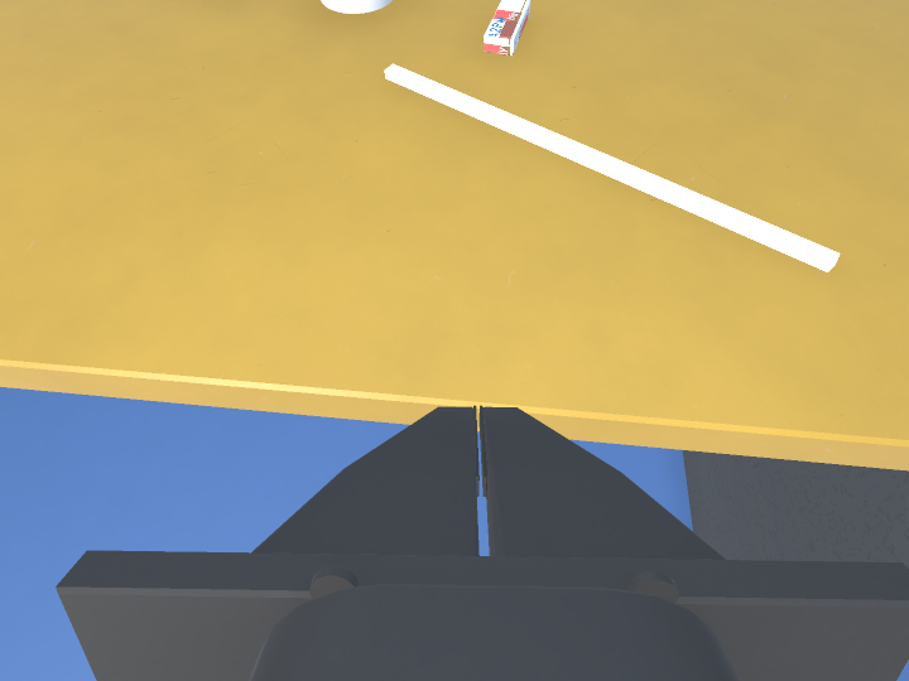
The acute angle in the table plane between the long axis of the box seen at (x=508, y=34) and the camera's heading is 18°.
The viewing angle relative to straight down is 31°.
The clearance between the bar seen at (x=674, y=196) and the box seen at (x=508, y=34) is 2.0 in.
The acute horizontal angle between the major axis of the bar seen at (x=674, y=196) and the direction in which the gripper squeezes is 35°.
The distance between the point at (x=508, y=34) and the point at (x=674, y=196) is 6.3 in.
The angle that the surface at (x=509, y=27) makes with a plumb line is 89°.
